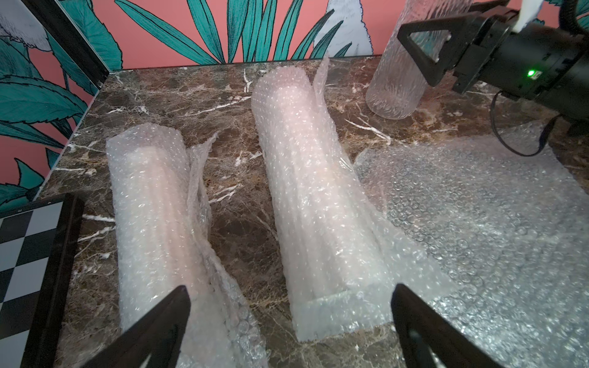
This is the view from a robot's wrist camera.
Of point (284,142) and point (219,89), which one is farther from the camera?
point (219,89)
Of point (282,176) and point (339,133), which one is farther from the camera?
point (339,133)
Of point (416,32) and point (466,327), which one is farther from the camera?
point (416,32)
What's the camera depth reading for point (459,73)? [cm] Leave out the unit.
23.3
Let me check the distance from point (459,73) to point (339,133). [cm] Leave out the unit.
15.8
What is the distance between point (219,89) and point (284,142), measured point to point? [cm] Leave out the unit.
24.9
